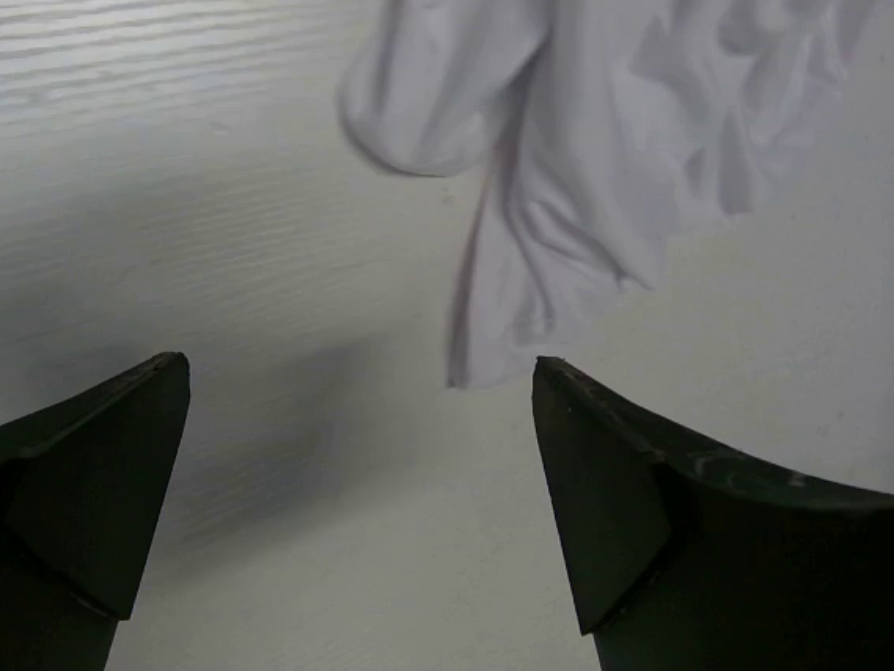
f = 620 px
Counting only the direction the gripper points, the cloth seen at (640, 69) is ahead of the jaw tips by 15 centimetres.
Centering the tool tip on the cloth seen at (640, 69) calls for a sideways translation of 11 centimetres right.
